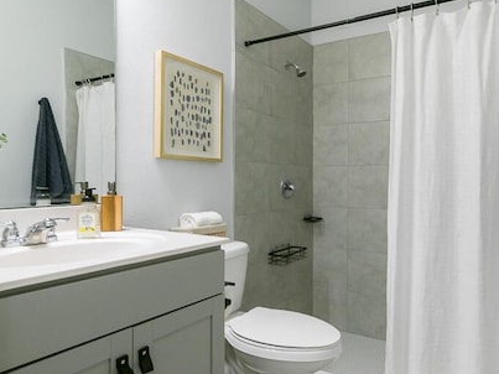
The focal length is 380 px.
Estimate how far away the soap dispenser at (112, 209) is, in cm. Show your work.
Endpoints: (111, 182), (111, 231)
Physical size ≈ 18.5 cm
Size in the image = 231 - 182 = 49 px
Depth = focal length * physical size / size in the image = 380 * 18.5 / 49 = 143.5 cm
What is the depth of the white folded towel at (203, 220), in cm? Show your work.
Endpoints: (178, 221), (222, 218)
Physical size ≈ 19.9 cm
Size in the image = sqrt((222 - 178)^2 + (221 - 218)^2) = 44 px
Depth = focal length * physical size / size in the image = 380 * 19.9 / 44 = 171.9 cm
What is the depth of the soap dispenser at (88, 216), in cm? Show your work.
Endpoints: (88, 188), (88, 238)
Physical size ≈ 17.4 cm
Size in the image = 238 - 188 = 50 px
Depth = focal length * physical size / size in the image = 380 * 17.4 / 50 = 132.2 cm
